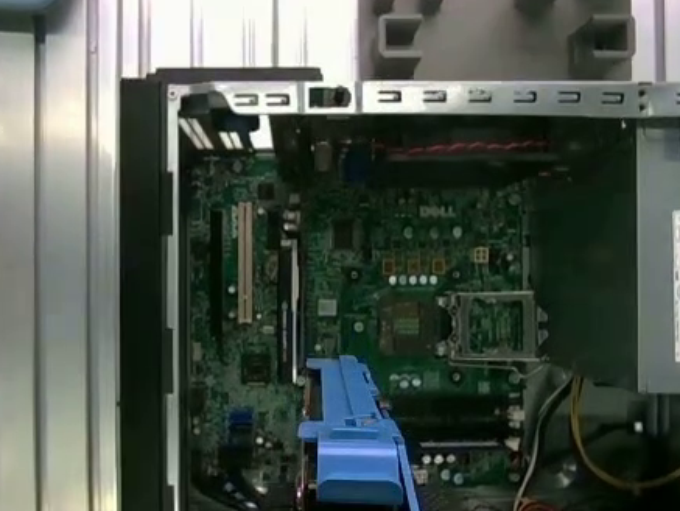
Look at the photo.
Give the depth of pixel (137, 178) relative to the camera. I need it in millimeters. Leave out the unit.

291

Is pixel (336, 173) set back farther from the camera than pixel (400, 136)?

Yes

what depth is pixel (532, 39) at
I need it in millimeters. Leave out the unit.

482

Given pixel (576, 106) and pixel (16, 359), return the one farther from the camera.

pixel (16, 359)

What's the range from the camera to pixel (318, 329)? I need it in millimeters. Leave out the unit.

451

